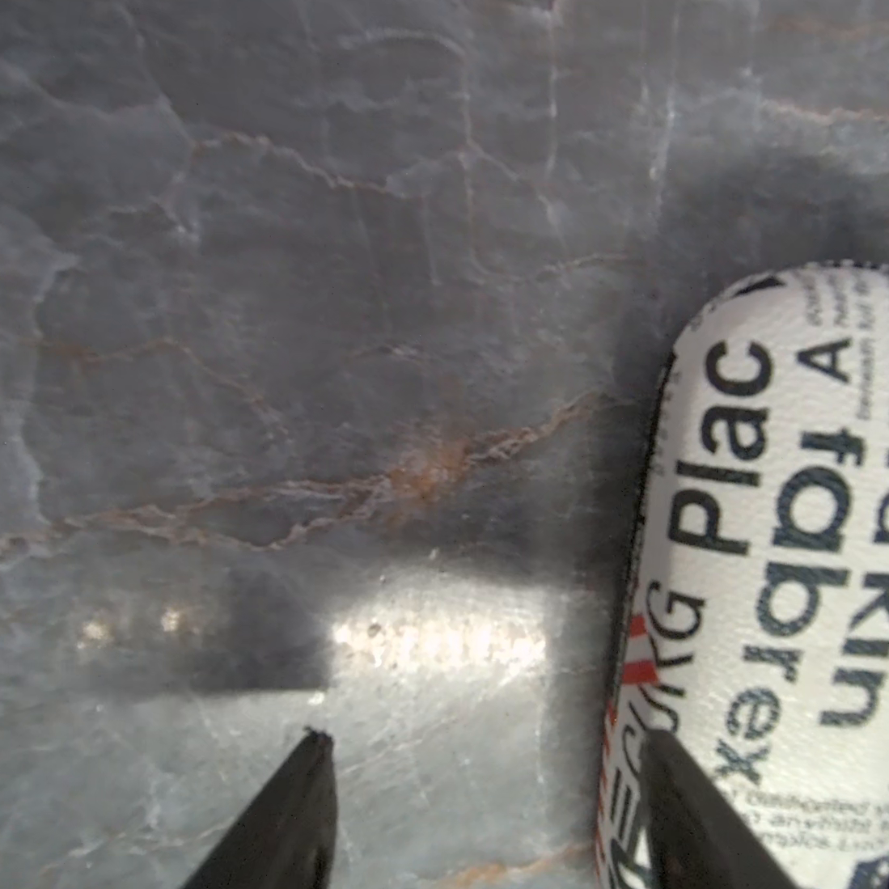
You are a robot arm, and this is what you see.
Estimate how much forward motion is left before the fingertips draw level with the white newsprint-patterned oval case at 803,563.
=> 8 millimetres.
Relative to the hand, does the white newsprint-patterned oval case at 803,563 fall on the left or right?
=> Right.
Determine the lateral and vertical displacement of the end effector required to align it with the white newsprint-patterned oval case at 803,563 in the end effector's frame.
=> 53 millimetres right, then 34 millimetres up.
